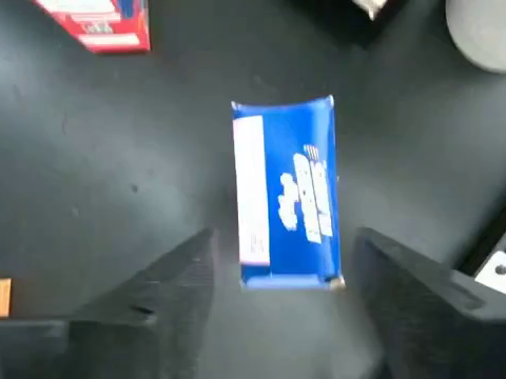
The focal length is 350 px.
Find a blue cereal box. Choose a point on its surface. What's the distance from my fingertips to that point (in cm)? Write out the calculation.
Where the fingertips would meet: at (295, 246), depth ≈ 10.9 cm
Blue cereal box: at (283, 135), depth ≈ 12.7 cm
Forward = object depth - fingertip depth = 12.7 - 10.9 = 1.8 cm
Right of the fingertips ≈ -0.3 cm
Down from the fingertips ≈ -3.8 cm
Total distance = √(forward² + right² + down²) = √(1.8² + (-0.3)² + (-3.8)²) = 4.2 cm
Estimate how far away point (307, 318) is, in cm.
25.3
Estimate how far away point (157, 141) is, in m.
0.252
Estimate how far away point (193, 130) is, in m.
0.252
